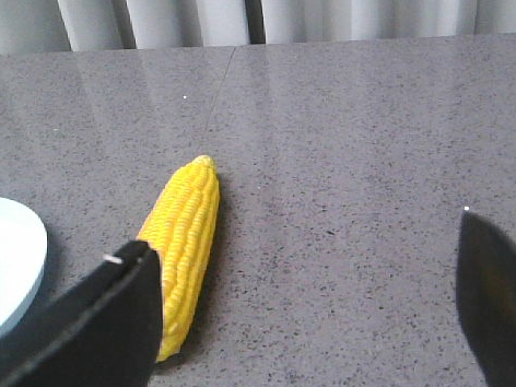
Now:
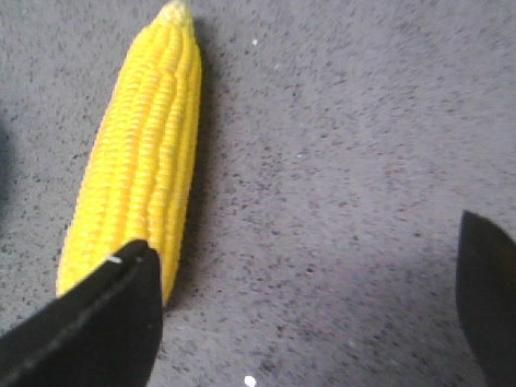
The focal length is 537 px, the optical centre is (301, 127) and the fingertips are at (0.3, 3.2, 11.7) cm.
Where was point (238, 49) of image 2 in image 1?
[246, 192]
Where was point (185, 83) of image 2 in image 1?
[209, 198]
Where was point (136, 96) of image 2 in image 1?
[174, 200]
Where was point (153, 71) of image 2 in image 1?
[187, 187]
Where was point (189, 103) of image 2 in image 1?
[210, 211]
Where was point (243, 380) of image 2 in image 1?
out of view
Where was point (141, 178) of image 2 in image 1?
[174, 246]
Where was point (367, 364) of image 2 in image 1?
out of view
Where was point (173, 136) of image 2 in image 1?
[198, 225]
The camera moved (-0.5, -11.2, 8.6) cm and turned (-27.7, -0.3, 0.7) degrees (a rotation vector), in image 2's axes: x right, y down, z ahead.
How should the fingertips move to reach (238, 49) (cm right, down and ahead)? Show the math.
Match in image 1: (246, 192)
Lens distortion: small
Corrected for the turn = (246, 192) rotated by (27.7, 0.3, -0.7) degrees = (245, -76)
Disparity in y = -76 - 49 = -125 px
Pixels from centre = -76 - 127 = -203 px
Depth = (focal length × move down - pixels from centre × move ahead) / disparity = (537 × (-11.2) - (-203) × 8.6) / (-125) = (-6014.4 - (-1745.8)) / (-125) = -4268.6 / (-125) = 34.1 cm
Right of the camera = (x - centre x) × depth / focal length = (238 - 301) × 34.1 / 537 = -4.0 cm
Down from the camera = (y - centre y) × depth / focal length = (49 - 127) × 34.1 / 537 = -5.0 cm
From the fingertips = (right, down, depth) - fingertips = (-4.0, -5.0, 34.1) - (0.3, 3.2, 11.7) = (-4.3, -8.2, 22.4) cm
Would closing now pinch that exact spot? no
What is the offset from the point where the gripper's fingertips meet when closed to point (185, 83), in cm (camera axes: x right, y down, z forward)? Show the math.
Match in image 1: (209, 198)
Lens distortion: small
Corrected for the turn = (209, 198) rotated by (27.7, 0.3, -0.7) degrees = (206, -69)
Disparity in y = -69 - 83 = -152 px
Pixels from centre = -69 - 127 = -196 px
Depth = (focal length × move down - pixels from centre × move ahead) / disparity = (537 × (-11.2) - (-196) × 8.6) / (-152) = (-6014.4 - (-1685.6)) / (-152) = -4328.8 / (-152) = 28.5 cm
Right of the camera = (x - centre x) × depth / focal length = (185 - 301) × 28.5 / 537 = -6.2 cm
Down from the camera = (y - centre y) × depth / focal length = (83 - 127) × 28.5 / 537 = -2.3 cm
From the fingertips = (right, down, depth) - fingertips = (-6.2, -2.3, 28.5) - (0.3, 3.2, 11.7) = (-6.5, -5.5, 16.8) cm
Would closing now pinch that exact spot? no
